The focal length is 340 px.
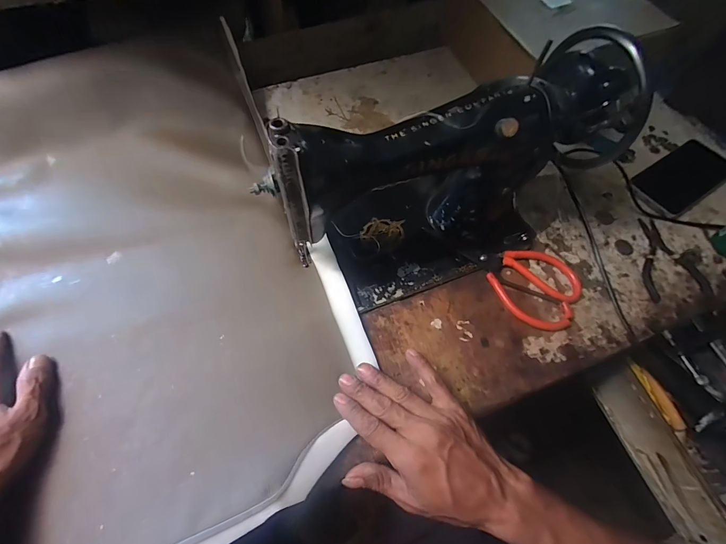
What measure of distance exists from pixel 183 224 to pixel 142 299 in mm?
108

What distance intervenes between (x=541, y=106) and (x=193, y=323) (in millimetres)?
410

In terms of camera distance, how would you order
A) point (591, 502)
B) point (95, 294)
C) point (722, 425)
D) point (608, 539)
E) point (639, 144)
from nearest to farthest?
point (608, 539) < point (95, 294) < point (722, 425) < point (639, 144) < point (591, 502)

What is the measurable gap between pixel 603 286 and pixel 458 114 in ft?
0.963

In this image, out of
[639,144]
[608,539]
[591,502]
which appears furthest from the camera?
[591,502]

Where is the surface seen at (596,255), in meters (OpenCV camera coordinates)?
(0.302, -0.022, 0.442)

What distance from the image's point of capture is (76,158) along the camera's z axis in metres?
0.460

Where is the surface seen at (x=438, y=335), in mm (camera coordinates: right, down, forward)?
(87, 74, 394)

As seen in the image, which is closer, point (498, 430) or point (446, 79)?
point (446, 79)

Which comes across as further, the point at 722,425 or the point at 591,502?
the point at 591,502

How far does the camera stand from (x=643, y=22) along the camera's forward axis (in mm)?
493

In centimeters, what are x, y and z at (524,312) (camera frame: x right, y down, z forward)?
(19.2, 4.8, 40.6)

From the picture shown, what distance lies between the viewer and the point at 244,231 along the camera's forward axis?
44.0 centimetres

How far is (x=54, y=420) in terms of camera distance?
324 millimetres

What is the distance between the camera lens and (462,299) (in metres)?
0.415

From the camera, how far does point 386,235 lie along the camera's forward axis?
45.1 centimetres

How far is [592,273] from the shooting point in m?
0.435

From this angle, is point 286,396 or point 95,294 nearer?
point 286,396

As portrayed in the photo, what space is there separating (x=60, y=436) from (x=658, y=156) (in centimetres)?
83.7

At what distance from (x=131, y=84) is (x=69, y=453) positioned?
468 mm

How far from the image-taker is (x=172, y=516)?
0.292 meters

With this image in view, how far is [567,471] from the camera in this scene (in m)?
0.950
